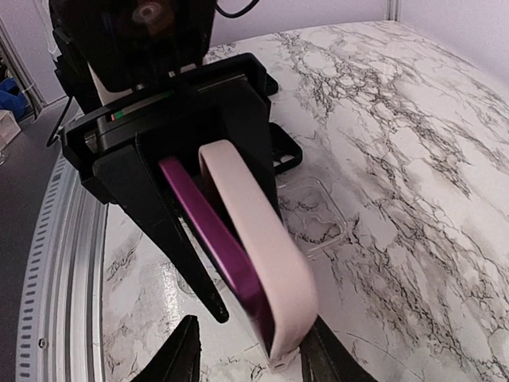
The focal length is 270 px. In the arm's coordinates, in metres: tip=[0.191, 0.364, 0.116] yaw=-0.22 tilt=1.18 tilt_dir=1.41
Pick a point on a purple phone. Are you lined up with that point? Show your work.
Purple phone: at (228, 256)
Spot straight below the gripper: (250, 328)
Offset right in the image ≈ -0.002 m
Offset up in the image ≈ 0.012 m
Image right, in the arm's axes = (cos(yaw), sin(yaw)) = (cos(-0.22), sin(-0.22)) = (0.976, -0.218)
Image up, in the arm's axes = (-sin(yaw), cos(yaw)) = (0.218, 0.976)
Move = offset right × image right + offset up × image up = -0.002 × (0.976, -0.218) + 0.012 × (0.218, 0.976) = (0.001, 0.012) m
New position = tip + move = (0.191, 0.364) + (0.001, 0.012) = (0.192, 0.376) m
Length of the move = √(0.001² + 0.012²) = 0.012 m
Lined up (within 0.02 m)? 0.012 < 0.02, so yes
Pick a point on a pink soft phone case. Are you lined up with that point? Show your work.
Pink soft phone case: at (283, 270)
Spot straight below the gripper: (250, 328)
Offset right in the image ≈ 0.013 m
Offset up in the image ≈ 0.006 m
Image right, in the arm's axes = (cos(yaw), sin(yaw)) = (cos(-0.22), sin(-0.22)) = (0.976, -0.218)
Image up, in the arm's axes = (-sin(yaw), cos(yaw)) = (0.218, 0.976)
Move = offset right × image right + offset up × image up = 0.013 × (0.976, -0.218) + 0.006 × (0.218, 0.976) = (0.014, 0.003) m
New position = tip + move = (0.191, 0.364) + (0.014, 0.003) = (0.205, 0.367) m
Length of the move = √(0.014² + 0.003²) = 0.014 m
Lined up (within 0.02 m)? 0.014 < 0.02, so yes
